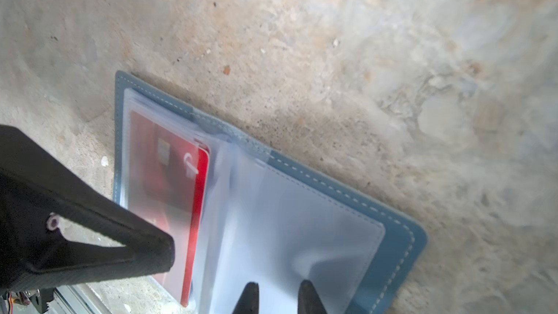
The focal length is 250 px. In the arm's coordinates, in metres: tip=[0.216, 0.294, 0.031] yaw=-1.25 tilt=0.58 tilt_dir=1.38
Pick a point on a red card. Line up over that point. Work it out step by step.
Red card: at (200, 204)
Spot straight below the gripper: (288, 274)
Gap right in the picture ≈ -0.049 m
Gap up in the picture ≈ 0.021 m
Picture right, in the arm's axes = (cos(yaw), sin(yaw)) = (cos(-1.25), sin(-1.25)) = (0.315, -0.949)
Picture up, in the arm's axes = (-sin(yaw), cos(yaw)) = (0.949, 0.315)
Move = gap right × picture right + gap up × picture up = -0.049 × (0.315, -0.949) + 0.021 × (0.949, 0.315) = (0.004, 0.053) m
Target = tip + move = (0.216, 0.294) + (0.004, 0.053) = (0.220, 0.347) m
Distance to move = √(0.004² + 0.053²) = 0.053 m
Lined up before moving (within 0.02 m)? 0.053 ≥ 0.02, so no
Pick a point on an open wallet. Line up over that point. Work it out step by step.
Open wallet: at (406, 249)
Spot straight below the gripper: (288, 274)
Gap right in the picture ≈ 0.044 m
Gap up in the picture ≈ 0.021 m
Picture right, in the arm's axes = (cos(yaw), sin(yaw)) = (cos(-1.25), sin(-1.25)) = (0.315, -0.949)
Picture up, in the arm's axes = (-sin(yaw), cos(yaw)) = (0.949, 0.315)
Move = gap right × picture right + gap up × picture up = 0.044 × (0.315, -0.949) + 0.021 × (0.949, 0.315) = (0.034, -0.035) m
Target = tip + move = (0.216, 0.294) + (0.034, -0.035) = (0.250, 0.259) m
Distance to move = √(0.034² + (-0.035)²) = 0.049 m
Lined up before moving (within 0.02 m)? 0.049 ≥ 0.02, so no
